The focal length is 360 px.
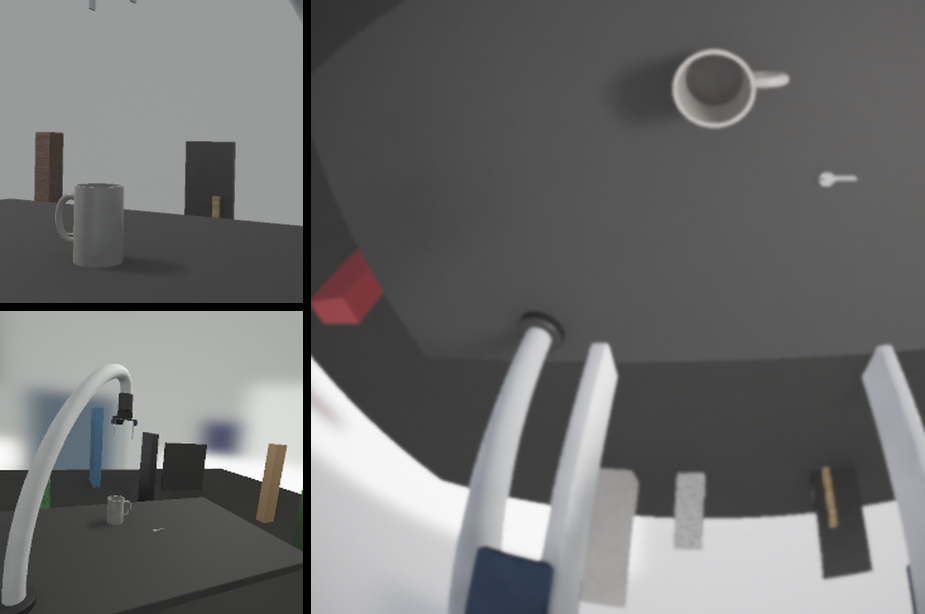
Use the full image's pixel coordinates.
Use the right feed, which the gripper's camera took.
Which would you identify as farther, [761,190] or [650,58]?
[761,190]

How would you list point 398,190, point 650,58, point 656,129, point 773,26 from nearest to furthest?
point 773,26 → point 650,58 → point 656,129 → point 398,190

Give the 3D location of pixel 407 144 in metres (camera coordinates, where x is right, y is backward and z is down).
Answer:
(-0.340, -0.460, -0.240)

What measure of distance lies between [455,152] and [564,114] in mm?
181

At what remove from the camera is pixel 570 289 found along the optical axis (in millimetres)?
581

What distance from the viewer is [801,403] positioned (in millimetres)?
1907

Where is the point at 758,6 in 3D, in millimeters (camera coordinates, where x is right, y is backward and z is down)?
(122, -263, -317)

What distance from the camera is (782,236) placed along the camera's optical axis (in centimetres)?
43.8

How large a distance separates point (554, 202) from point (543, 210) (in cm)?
2.2

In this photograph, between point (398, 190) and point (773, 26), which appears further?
point (398, 190)

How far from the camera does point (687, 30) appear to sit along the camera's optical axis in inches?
11.86

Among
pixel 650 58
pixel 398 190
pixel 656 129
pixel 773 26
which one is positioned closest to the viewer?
pixel 773 26

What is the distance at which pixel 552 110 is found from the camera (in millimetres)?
395

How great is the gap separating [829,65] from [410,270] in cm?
74.9

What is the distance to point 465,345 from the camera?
0.756 metres

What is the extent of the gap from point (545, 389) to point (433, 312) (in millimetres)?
1650

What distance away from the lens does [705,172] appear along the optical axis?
40.9 centimetres

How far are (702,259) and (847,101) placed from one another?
28.8 centimetres

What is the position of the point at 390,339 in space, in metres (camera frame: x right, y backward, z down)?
(-1.728, -2.355, 0.236)

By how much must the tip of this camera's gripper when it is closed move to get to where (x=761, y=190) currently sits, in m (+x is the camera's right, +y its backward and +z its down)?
(0.141, -0.318, -0.162)

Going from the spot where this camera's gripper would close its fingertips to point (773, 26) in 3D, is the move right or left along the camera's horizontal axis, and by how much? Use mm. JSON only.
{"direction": "right", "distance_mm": 110}

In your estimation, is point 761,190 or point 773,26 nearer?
point 773,26

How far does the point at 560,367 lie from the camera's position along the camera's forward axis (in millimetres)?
2072

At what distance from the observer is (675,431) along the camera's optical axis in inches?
91.80

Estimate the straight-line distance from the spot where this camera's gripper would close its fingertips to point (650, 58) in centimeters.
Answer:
37.7

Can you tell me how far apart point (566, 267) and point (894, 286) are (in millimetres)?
518
